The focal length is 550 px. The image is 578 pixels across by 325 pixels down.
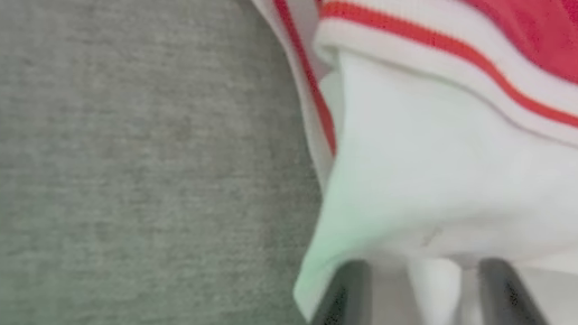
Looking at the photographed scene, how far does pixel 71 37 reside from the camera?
13.3 centimetres

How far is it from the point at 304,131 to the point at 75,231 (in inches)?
2.07

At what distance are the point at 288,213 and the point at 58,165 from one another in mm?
46

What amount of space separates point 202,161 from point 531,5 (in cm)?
9.9

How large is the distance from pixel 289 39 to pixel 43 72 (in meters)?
0.05

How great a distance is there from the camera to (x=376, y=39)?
0.11m

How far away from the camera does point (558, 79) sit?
0.461 ft

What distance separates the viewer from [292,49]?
0.14m

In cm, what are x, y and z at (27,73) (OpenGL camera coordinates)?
(-5.1, 1.8, -12.7)

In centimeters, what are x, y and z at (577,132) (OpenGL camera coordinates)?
(7.4, 0.8, -13.2)

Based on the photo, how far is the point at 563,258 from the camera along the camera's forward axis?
4.96 inches

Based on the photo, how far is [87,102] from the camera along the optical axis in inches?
5.03

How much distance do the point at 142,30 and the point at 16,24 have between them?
0.079 feet

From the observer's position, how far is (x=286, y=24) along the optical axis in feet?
0.46

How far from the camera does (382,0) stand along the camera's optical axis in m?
0.11

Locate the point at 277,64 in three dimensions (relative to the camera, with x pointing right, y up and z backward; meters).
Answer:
(-0.002, 0.024, -0.144)

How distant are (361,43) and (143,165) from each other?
0.05m

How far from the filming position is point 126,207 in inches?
4.75
